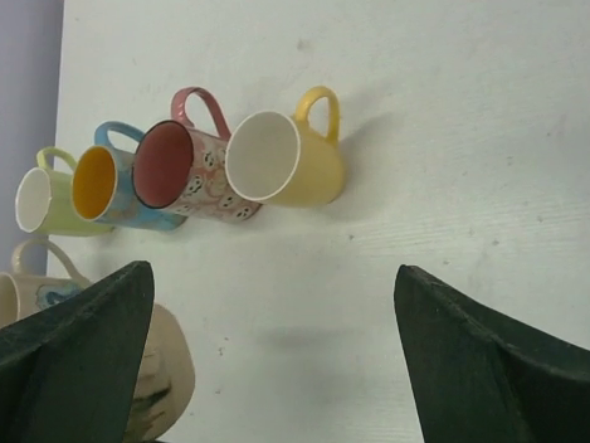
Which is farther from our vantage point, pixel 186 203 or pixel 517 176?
pixel 186 203

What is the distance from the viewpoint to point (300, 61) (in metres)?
0.537

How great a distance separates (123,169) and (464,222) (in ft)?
1.117

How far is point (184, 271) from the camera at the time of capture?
23.35 inches

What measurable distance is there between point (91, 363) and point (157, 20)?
0.678 metres

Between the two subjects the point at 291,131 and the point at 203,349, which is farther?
the point at 203,349

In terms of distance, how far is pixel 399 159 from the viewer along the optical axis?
0.459 meters

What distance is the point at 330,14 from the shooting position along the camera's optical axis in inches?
20.53

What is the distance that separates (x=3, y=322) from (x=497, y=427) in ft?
2.091

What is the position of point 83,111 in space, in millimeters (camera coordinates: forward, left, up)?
(755, 328, 171)

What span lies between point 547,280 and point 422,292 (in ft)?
1.000

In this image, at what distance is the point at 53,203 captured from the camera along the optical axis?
579 mm

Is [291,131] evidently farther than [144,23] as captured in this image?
No

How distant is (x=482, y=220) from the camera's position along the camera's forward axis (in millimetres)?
412

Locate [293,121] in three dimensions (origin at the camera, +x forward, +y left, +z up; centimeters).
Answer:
(40.6, 0.1, 8.2)

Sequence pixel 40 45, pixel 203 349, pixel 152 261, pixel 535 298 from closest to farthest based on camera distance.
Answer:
1. pixel 535 298
2. pixel 203 349
3. pixel 152 261
4. pixel 40 45

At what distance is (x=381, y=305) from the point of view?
1.478 ft

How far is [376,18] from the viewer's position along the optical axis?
1.607 feet

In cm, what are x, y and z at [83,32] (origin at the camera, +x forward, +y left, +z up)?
(78.4, 34.2, 30.7)

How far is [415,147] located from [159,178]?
0.248m

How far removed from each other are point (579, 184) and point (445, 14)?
0.634ft

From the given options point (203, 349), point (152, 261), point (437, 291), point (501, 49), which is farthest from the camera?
point (152, 261)

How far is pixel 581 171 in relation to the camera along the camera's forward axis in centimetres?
37.5
